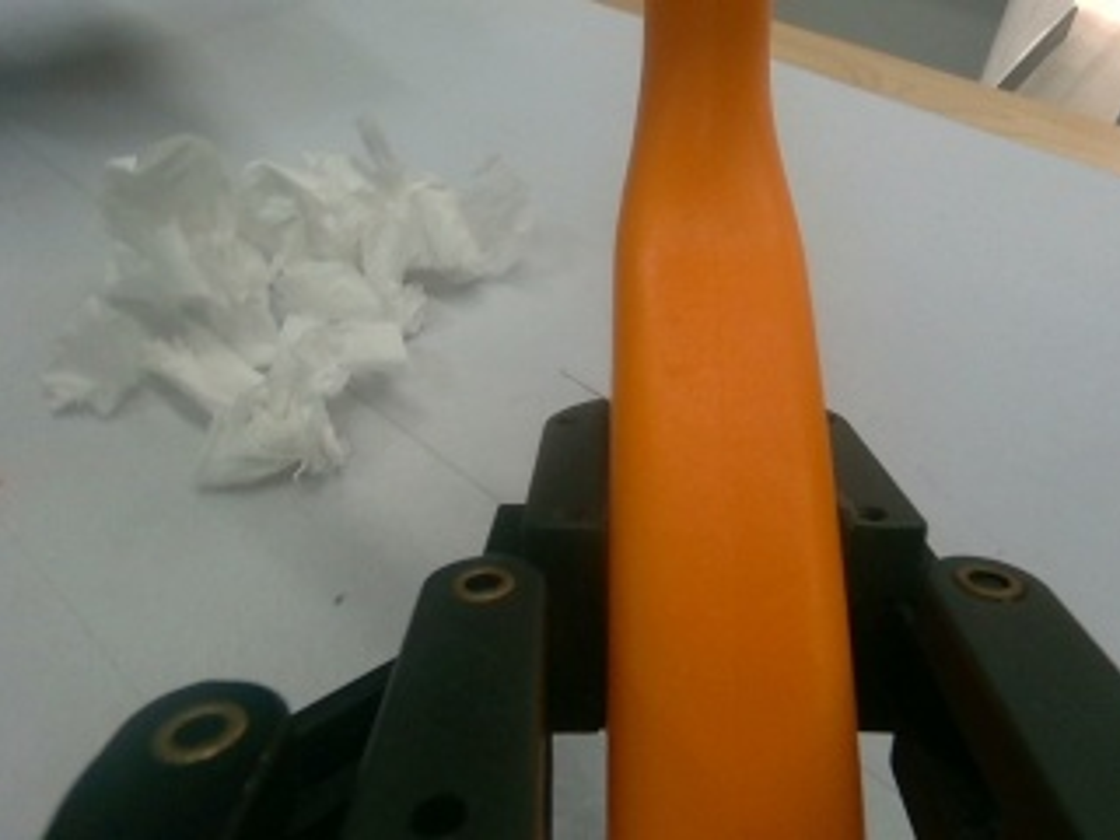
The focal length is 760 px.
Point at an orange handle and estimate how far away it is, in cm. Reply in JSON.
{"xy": [733, 761], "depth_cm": 6.6}
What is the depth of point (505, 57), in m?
0.405
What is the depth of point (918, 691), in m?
0.074
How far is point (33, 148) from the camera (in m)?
0.332
